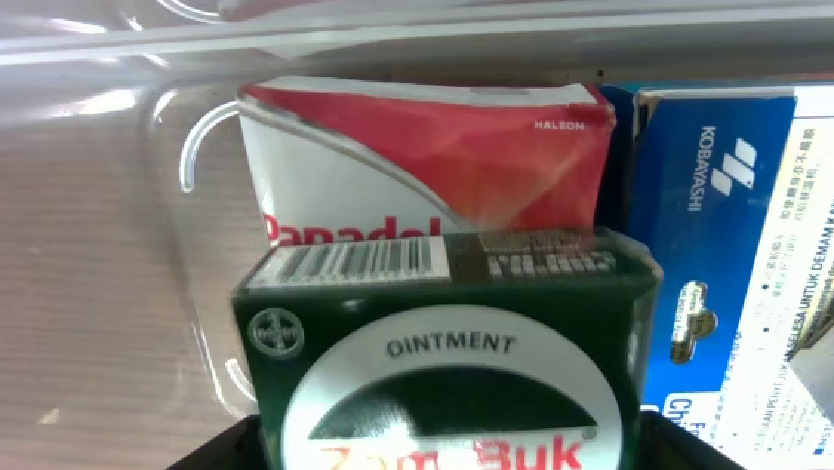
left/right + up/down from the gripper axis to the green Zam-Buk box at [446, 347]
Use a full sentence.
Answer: The end effector points straight at the green Zam-Buk box at [446, 347] after shifting 0.002 metres to the right and 0.029 metres up.
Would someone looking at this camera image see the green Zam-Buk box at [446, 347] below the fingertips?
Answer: No.
